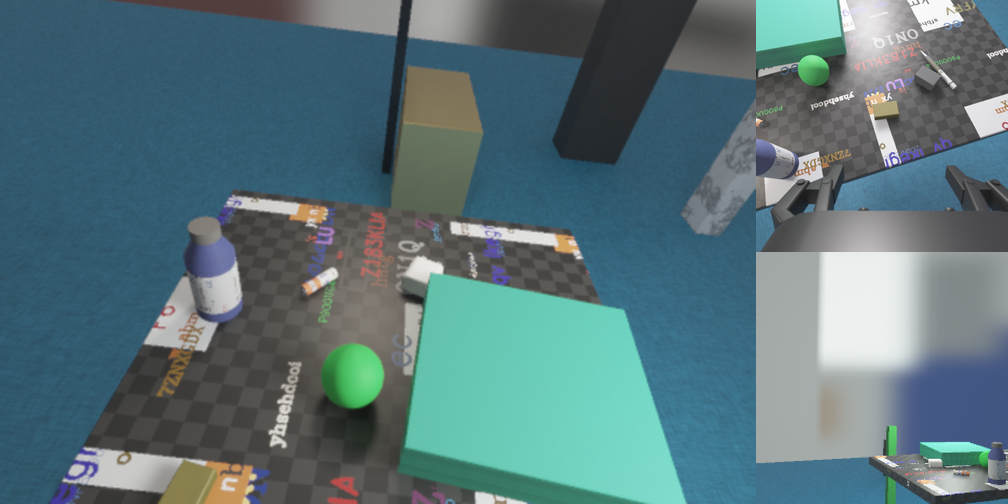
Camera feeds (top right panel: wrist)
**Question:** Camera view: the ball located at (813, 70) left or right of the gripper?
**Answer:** It's left for the ball located at (813, 70).

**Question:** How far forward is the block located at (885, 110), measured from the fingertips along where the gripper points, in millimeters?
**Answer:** Approx. 219 mm.

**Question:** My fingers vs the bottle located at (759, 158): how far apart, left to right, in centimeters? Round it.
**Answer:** Looks like 17 cm left.

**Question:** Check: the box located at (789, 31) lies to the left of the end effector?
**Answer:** Yes

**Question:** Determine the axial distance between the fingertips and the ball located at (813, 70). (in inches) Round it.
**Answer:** That'd be 9 in.

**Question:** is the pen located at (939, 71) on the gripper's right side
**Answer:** Yes

